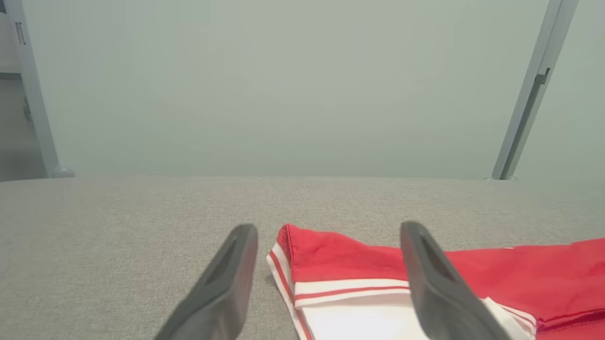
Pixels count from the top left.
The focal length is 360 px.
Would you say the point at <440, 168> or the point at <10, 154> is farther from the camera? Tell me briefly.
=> The point at <10, 154> is more distant.
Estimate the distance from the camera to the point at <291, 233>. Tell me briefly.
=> The point at <291, 233> sits about 10in away.
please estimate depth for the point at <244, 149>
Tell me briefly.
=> I'd estimate 31in.
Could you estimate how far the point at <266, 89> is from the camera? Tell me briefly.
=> The depth is 29in.
